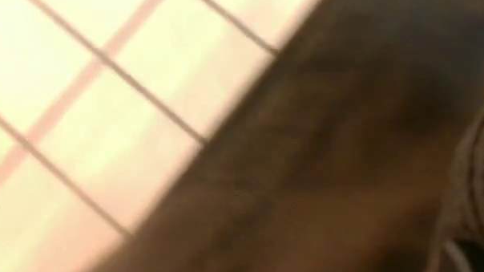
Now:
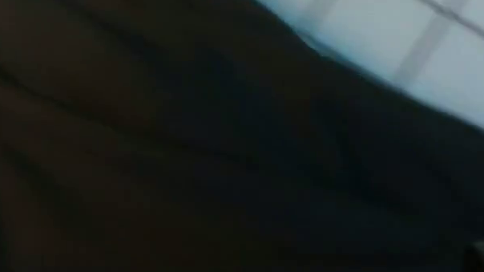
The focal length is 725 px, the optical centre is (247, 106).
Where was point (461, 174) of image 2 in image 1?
out of view
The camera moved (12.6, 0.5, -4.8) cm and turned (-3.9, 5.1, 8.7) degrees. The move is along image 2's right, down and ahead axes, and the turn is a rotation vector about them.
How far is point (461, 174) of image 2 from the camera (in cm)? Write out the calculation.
Same point in image 1: out of view, so can't triangulate
Estimated depth ≈ 27.2 cm
